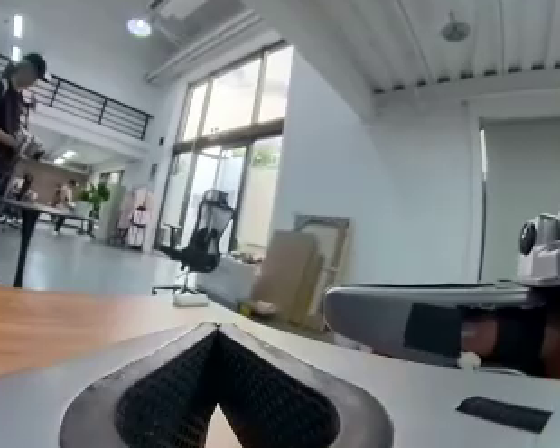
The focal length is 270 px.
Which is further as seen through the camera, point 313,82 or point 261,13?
point 313,82

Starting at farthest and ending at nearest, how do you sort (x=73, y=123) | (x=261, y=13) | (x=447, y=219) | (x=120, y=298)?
(x=73, y=123) > (x=447, y=219) > (x=261, y=13) > (x=120, y=298)

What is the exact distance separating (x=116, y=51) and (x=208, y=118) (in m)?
2.91

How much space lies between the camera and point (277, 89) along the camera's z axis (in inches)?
168.97

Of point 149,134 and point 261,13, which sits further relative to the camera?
point 149,134

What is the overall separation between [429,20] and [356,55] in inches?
28.35

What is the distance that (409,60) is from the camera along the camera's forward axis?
227.8cm

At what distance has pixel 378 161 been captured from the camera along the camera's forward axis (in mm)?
2941

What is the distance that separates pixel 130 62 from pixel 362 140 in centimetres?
567.2

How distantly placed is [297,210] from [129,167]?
4.59m

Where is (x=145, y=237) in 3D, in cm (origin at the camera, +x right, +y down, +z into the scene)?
(-268.2, 32.4, 506.2)

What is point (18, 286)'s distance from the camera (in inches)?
42.70

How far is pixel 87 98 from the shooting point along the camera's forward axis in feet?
14.96

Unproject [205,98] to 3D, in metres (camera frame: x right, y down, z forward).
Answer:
(-1.543, -2.737, 5.361)

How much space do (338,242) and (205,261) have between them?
139.9 cm

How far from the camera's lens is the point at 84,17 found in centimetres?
389.6

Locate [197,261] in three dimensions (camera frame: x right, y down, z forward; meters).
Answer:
(-0.760, 0.363, 2.495)

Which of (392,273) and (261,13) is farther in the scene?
(392,273)

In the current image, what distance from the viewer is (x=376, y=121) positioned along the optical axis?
2.98 meters

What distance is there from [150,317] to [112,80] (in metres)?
6.40

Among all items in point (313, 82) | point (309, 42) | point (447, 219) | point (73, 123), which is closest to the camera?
point (309, 42)

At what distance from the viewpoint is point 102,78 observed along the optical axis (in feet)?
15.52

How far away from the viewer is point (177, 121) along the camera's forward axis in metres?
5.55
